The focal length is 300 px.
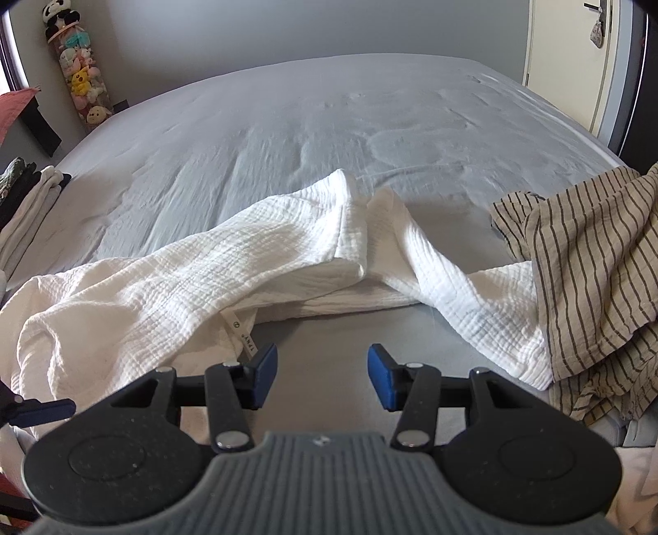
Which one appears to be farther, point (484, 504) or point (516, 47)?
point (516, 47)

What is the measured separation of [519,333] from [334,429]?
0.563ft

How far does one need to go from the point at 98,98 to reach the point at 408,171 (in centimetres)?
229.4

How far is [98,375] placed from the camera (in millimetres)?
189

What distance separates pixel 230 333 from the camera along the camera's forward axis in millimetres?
227

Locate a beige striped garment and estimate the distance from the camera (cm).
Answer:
(588, 264), 18.2 cm

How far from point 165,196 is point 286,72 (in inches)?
27.64

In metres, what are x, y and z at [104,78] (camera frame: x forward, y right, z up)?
(1.442, -1.590, 1.433)

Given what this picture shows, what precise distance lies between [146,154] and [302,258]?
55.2cm

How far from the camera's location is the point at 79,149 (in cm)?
79.8

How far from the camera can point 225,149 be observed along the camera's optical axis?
0.517m

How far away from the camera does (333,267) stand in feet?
0.881

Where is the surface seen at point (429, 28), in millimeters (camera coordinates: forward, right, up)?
(1427, 690, 1611)

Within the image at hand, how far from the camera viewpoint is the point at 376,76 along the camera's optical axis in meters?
0.741

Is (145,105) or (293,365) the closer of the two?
(293,365)

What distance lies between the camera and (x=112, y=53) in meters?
1.315

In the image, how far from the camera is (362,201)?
29.4cm

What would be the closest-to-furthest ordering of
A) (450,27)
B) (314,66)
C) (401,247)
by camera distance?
(401,247) → (314,66) → (450,27)
